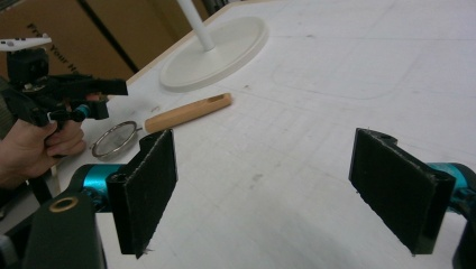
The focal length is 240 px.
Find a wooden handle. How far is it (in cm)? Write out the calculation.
Position in the image: (185, 113)
Edges: (144, 128), (230, 97)
Apparent span = sqrt((230 - 144)^2 + (128 - 97)^2) = 91 px
True span ≈ 12.0 cm
Depth = focal length * true span / apparent span = 240 * 12.0 / 91 = 31.6 cm
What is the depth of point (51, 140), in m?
0.335
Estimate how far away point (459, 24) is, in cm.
23.3
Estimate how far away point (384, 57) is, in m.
0.245
